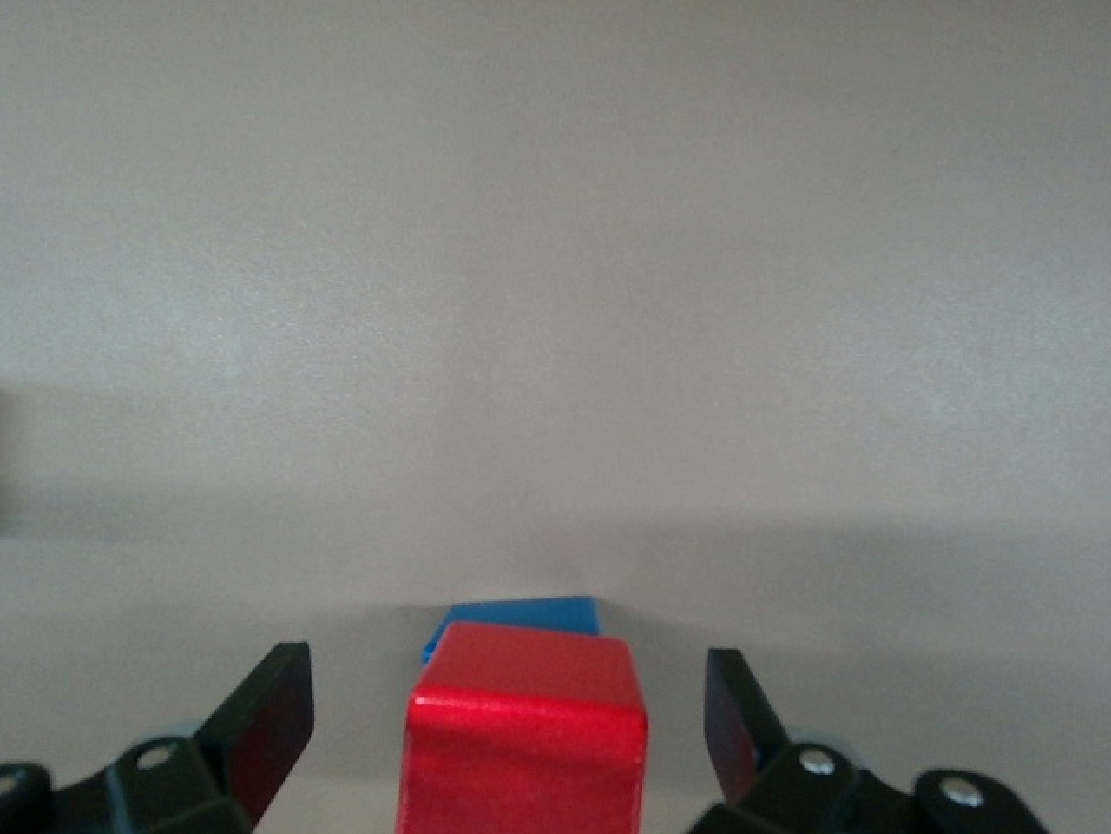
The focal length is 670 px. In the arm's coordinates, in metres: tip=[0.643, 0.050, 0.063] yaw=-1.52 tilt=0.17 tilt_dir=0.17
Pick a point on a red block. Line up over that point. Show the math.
Red block: pixel (526, 721)
Where the gripper would land: (515, 664)
Offset right in the image ≈ 0.004 m
Offset up in the image ≈ -0.005 m
Image right, in the arm's axes = (cos(yaw), sin(yaw)) = (cos(-1.52), sin(-1.52)) = (0.051, -0.999)
Image up, in the arm's axes = (-sin(yaw), cos(yaw)) = (0.999, 0.051)
Move = offset right · image right + offset up · image up = 0.004 · (0.051, -0.999) + (-0.005) · (0.999, 0.051) = (-0.005, -0.004) m
Goal = tip + move = (0.643, 0.050) + (-0.005, -0.004) = (0.638, 0.046) m
Length of the move = √((-0.005)² + (-0.004)²) = 0.006 m
Lined up already (within 0.02 m)? 0.006 < 0.02, so yes
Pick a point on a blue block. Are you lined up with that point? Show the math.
Blue block: pixel (573, 615)
Where the gripper would land: (515, 664)
Offset right in the image ≈ 0.014 m
Offset up in the image ≈ -0.001 m
Image right, in the arm's axes = (cos(yaw), sin(yaw)) = (cos(-1.52), sin(-1.52)) = (0.051, -0.999)
Image up, in the arm's axes = (-sin(yaw), cos(yaw)) = (0.999, 0.051)
Move = offset right · image right + offset up · image up = 0.014 · (0.051, -0.999) + (-0.001) · (0.999, 0.051) = (0.000, -0.014) m
Goal = tip + move = (0.643, 0.050) + (0.000, -0.014) = (0.643, 0.036) m
Length of the move = √(0.000² + (-0.014)²) = 0.014 m
Lined up (within 0.02 m)? 0.014 < 0.02, so yes
